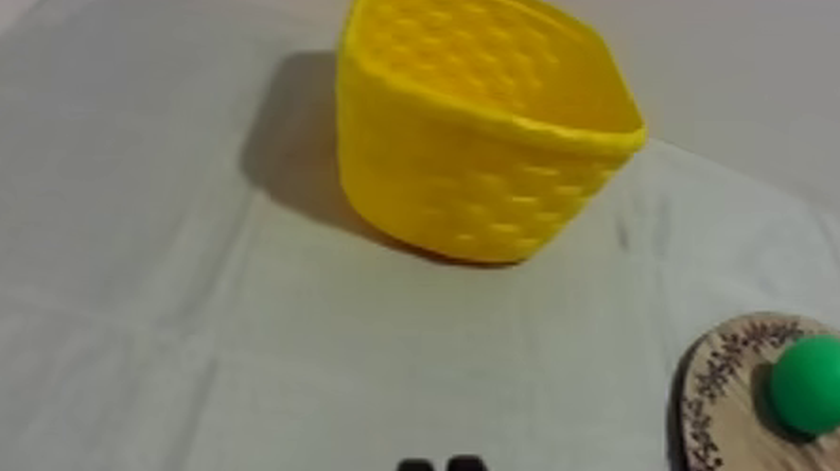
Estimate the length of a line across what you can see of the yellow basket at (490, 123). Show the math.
Physical size ≈ 16.8 cm
Opposite edges: (337, 75), (616, 167)
Size in pixels = sqrt((616 - 337)^2 + (167 - 75)^2) = 294 px
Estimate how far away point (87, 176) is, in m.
0.416
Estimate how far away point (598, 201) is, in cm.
56.8
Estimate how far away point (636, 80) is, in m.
0.652
